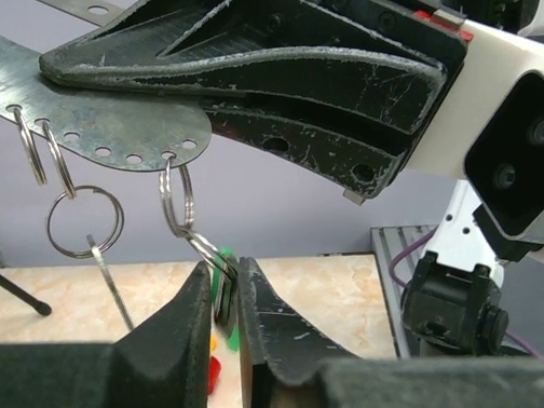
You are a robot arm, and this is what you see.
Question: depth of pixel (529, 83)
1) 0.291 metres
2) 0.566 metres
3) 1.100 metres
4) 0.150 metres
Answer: 4)

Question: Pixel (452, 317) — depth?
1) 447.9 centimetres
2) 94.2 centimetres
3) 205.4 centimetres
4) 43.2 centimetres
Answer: 4)

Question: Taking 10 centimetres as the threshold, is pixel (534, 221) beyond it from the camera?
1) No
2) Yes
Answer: 2)

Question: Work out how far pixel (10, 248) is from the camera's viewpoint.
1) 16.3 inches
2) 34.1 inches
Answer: 2)

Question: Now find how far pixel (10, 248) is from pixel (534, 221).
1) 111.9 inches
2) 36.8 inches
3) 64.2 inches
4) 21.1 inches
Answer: 2)

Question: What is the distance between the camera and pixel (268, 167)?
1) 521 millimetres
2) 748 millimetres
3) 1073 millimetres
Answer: 2)

